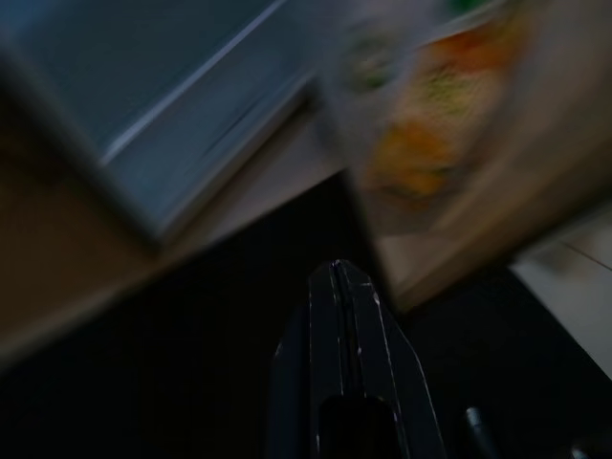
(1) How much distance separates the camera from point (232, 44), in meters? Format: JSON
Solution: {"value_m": 0.607}
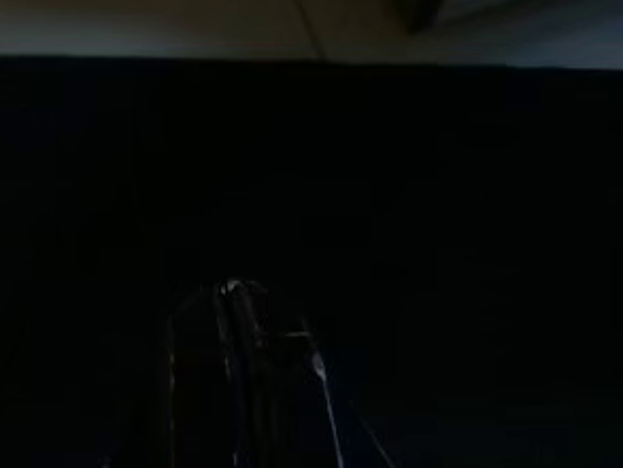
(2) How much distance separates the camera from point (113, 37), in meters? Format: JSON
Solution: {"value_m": 0.769}
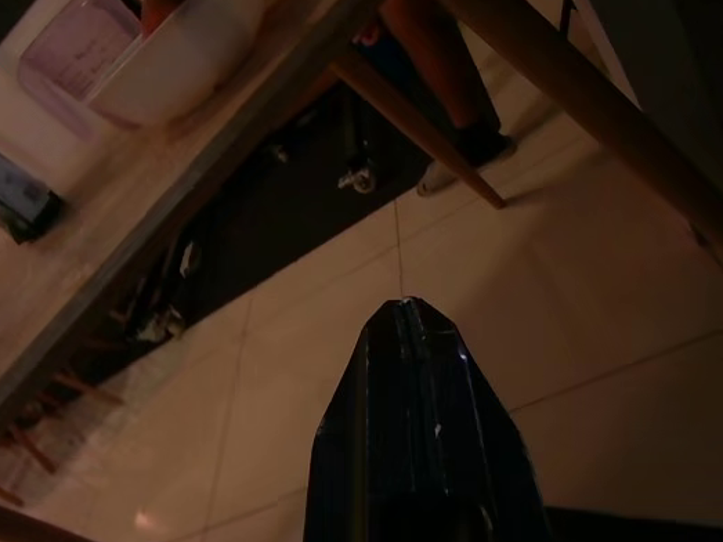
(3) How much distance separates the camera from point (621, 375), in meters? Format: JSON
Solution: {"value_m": 0.883}
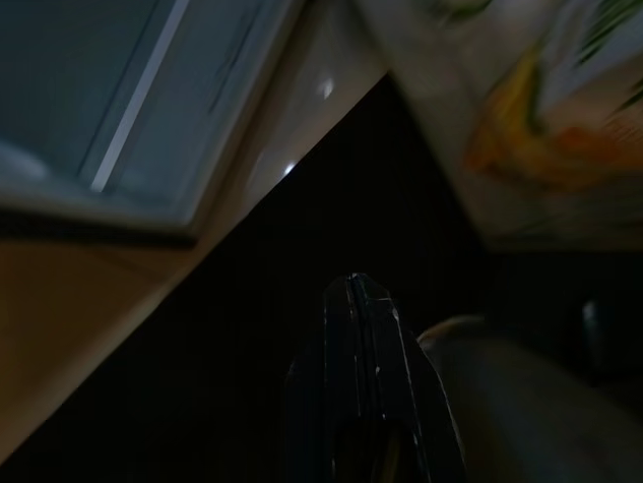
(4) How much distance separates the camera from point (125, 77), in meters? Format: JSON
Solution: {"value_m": 0.383}
